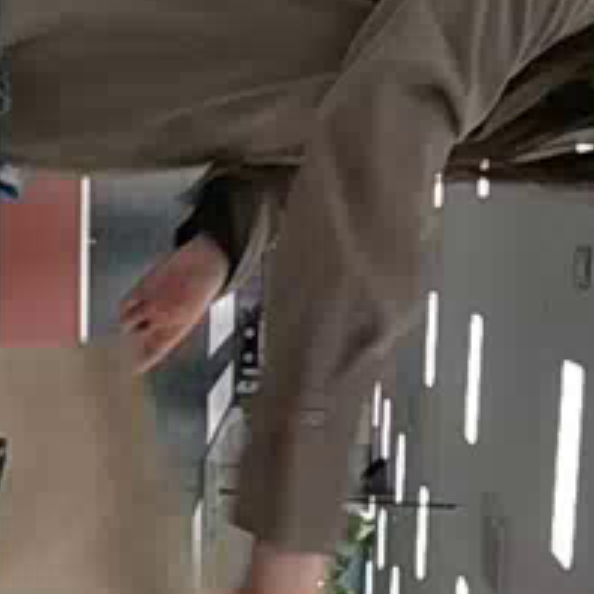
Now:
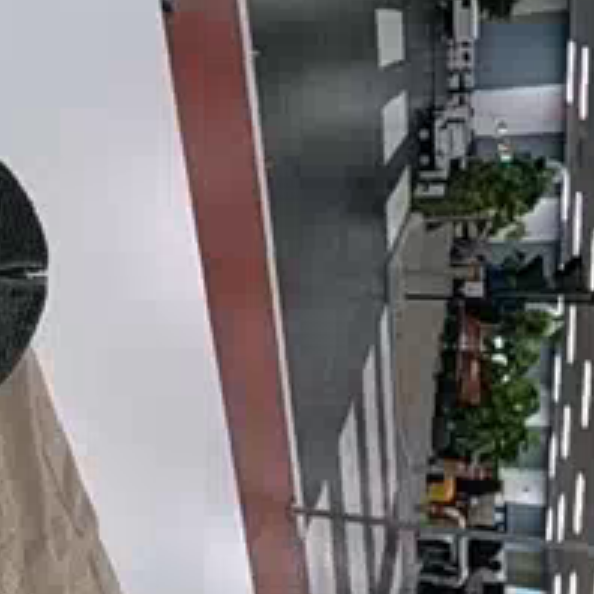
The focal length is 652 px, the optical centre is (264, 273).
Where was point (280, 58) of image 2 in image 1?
[115, 249]
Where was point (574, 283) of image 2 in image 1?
[381, 483]
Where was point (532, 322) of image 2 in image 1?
[346, 526]
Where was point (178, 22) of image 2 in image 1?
[20, 206]
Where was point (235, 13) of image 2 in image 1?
[76, 205]
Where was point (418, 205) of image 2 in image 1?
[240, 400]
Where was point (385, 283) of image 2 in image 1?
[201, 476]
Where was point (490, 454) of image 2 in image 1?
out of view
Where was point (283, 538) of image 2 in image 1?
out of view
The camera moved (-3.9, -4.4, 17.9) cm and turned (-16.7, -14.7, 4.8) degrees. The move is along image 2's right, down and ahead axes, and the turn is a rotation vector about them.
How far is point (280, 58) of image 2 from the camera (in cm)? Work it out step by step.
Match in image 1: (115, 249)
Lens distortion: small
Corrected for the turn = (115, 249) rotated by (16.7, 14.7, -4.8) degrees = (273, 59)
Shift in x = 273 - 280 = -7 px, too small to triangulate
Depth ≈ 345.5 cm
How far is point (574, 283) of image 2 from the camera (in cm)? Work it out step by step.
Match in image 1: (381, 483)
Lens distortion: small
Corrected for the turn = (381, 483) rotated by (16.7, 14.7, -4.8) degrees = (567, 276)
Shift in x = 567 - 574 = -7 px, too small to triangulate
Depth ≈ 634.5 cm
